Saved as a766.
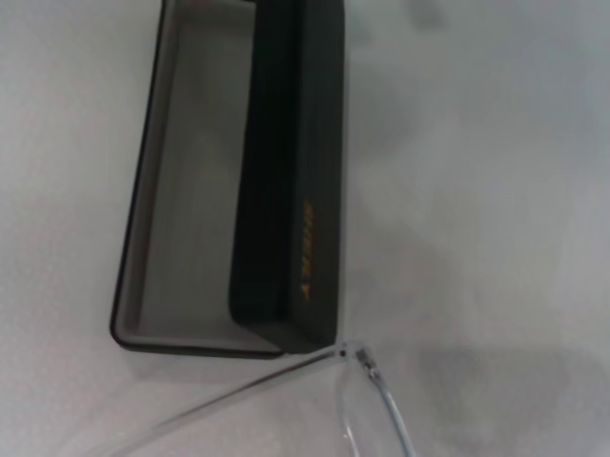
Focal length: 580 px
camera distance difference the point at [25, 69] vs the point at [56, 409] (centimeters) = 4.1
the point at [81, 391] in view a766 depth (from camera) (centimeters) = 21.4
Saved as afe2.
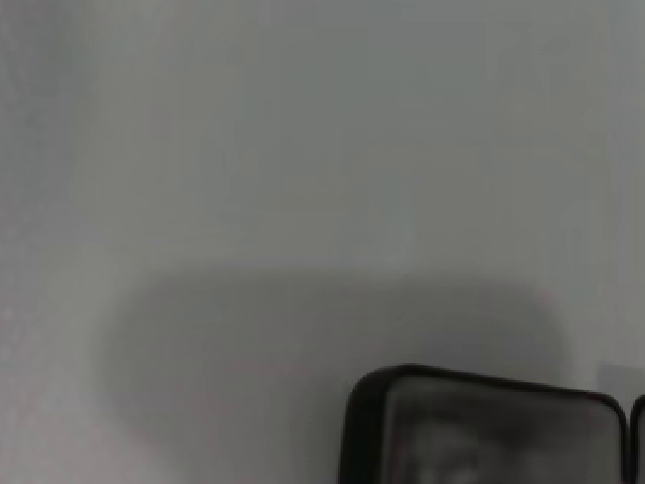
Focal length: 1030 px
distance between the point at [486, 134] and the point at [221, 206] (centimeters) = 7.5
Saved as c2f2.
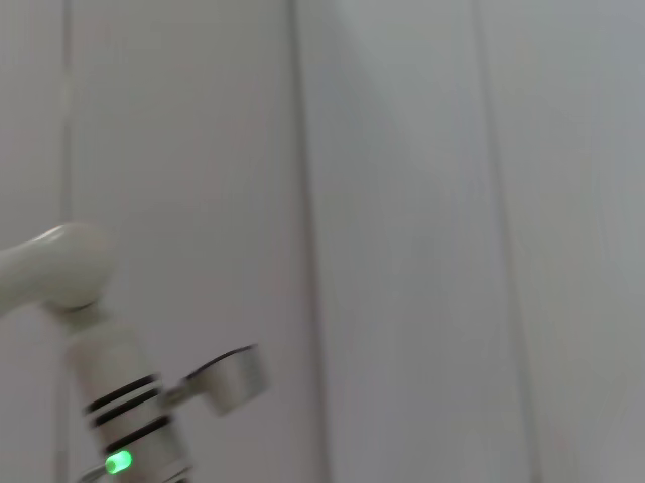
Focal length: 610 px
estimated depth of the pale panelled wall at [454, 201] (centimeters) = 67.4
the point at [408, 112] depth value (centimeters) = 74.5
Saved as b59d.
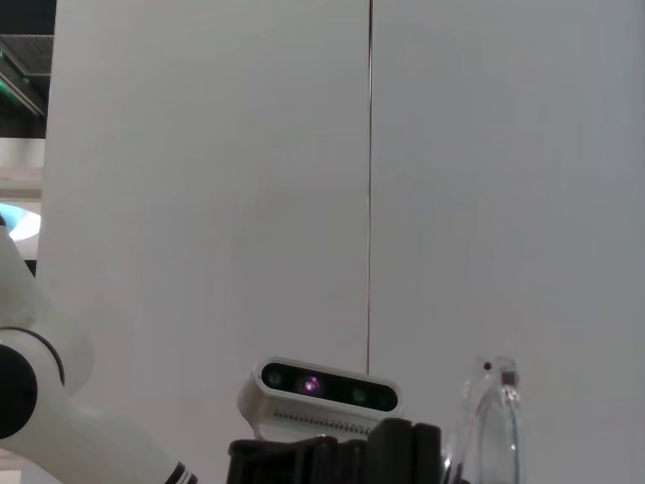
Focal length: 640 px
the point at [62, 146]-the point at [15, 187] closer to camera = point at [62, 146]
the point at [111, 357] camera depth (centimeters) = 82.1
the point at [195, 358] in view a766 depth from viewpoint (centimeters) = 22.9
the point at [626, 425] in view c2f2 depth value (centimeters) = 49.5
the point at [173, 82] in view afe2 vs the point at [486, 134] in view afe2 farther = point at [486, 134] in view afe2
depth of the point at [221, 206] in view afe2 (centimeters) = 22.1
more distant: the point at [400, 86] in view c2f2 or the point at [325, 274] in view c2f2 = point at [325, 274] in view c2f2
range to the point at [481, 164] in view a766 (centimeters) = 28.9
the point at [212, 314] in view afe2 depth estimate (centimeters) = 21.6
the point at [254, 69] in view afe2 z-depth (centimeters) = 23.1
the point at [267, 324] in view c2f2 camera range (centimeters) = 100.8
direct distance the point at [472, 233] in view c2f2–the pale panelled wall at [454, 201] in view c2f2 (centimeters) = 4.6
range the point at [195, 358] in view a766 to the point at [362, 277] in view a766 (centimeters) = 7.9
